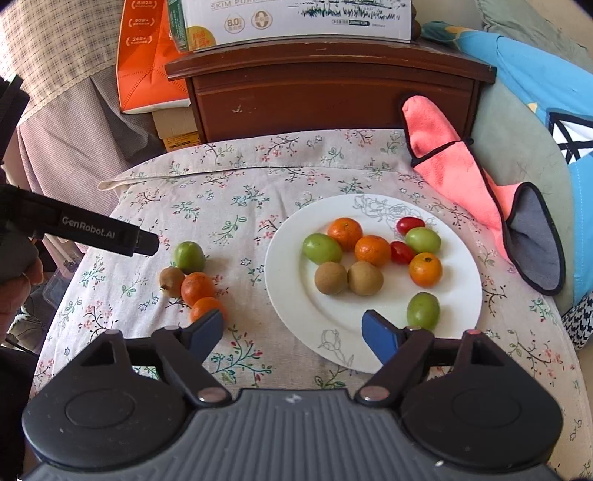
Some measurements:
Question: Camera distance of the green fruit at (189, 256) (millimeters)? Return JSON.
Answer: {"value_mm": 253}

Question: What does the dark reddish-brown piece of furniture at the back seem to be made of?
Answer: It seems to be made of wood.

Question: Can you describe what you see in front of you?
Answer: My gripper is over a table with a floral cloth, where small green, orange, red and brown fruits sit on a white plate and beside it, with a pink and grey fabric item to the right and a hand-held device reaching in from the left.

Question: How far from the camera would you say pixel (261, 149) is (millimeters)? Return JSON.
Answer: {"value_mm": 387}

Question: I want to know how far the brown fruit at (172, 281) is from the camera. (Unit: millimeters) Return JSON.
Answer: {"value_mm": 237}

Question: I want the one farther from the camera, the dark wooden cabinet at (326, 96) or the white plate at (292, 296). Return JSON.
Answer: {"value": "dark wooden cabinet"}

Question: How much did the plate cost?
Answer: I can't tell the plate's price from a photo.

